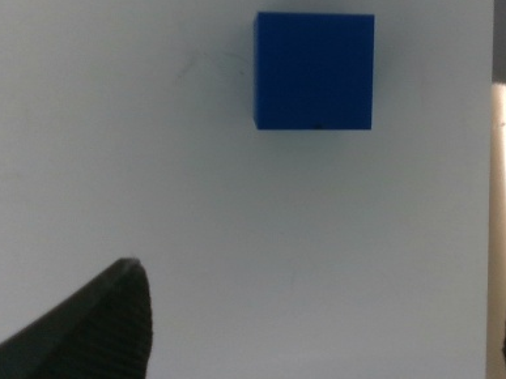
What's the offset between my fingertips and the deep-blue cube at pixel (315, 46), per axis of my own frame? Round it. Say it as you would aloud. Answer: Zero centimetres to the left; two centimetres up; fourteen centimetres forward.
